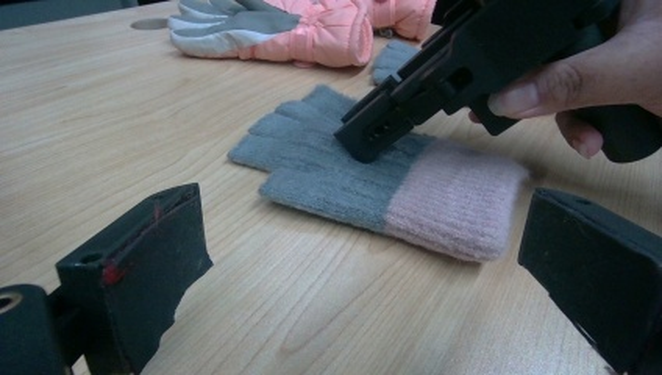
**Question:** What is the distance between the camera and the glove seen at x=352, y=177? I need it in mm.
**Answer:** 181 mm

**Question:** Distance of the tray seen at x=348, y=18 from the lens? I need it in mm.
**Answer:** tray not visible

